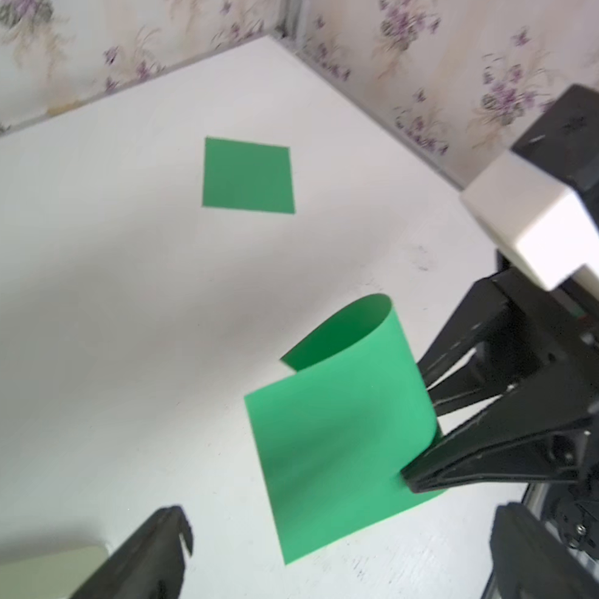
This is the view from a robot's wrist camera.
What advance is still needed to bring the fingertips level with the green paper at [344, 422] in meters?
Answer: 0.046 m
